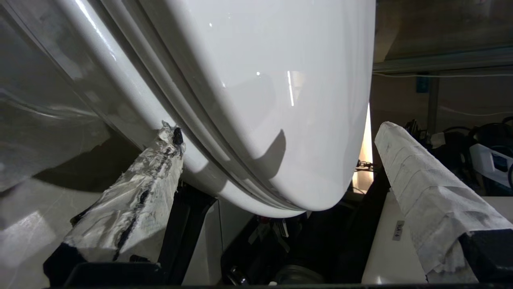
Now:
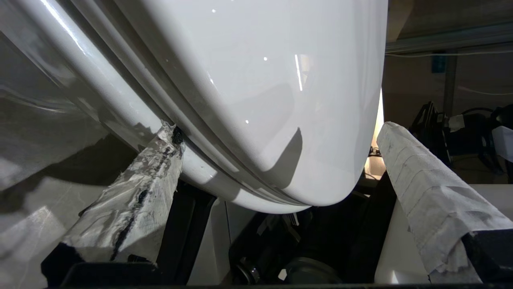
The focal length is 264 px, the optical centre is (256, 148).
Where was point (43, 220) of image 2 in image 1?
[34, 226]
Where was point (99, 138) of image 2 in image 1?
[95, 145]
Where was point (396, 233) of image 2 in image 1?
[382, 241]
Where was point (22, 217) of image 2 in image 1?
[13, 222]
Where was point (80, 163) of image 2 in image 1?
[75, 170]
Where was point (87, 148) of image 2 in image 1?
[83, 155]
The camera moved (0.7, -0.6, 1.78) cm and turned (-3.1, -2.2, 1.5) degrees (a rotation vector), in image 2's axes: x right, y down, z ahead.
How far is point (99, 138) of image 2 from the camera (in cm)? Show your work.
In image 1: (95, 145)
Lens distortion: small
Corrected for the turn = (95, 145) rotated by (3.1, 2.2, -1.5) degrees = (108, 135)
Parallax in x = 108 - 99 = 9 px, too small to triangulate
Depth ≈ 50.3 cm
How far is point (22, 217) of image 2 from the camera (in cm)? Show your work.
In image 1: (13, 222)
Lens distortion: small
Corrected for the turn = (13, 222) rotated by (3.1, 2.2, -1.5) degrees = (36, 211)
Parallax in x = 36 - 22 = 14 px
Pixels from centre = 36 - 256 = -220 px
Depth = (focal length · move right - pixels from centre · move ahead) / parallax = (264 · 0.7 - (-220) · 1.78) / 14 = (184.8 - (-391.6)) / 14 = 576.4 / 14 = 41.2 cm
